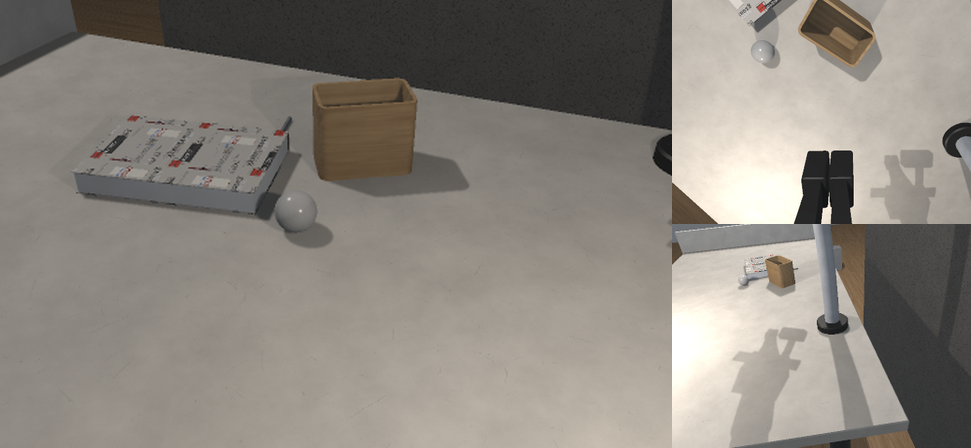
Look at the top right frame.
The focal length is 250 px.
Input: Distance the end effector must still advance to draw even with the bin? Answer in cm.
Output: 37.3cm.
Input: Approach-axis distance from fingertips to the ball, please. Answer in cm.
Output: 33.7cm.
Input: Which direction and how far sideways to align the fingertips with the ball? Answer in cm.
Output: 14.4cm left.
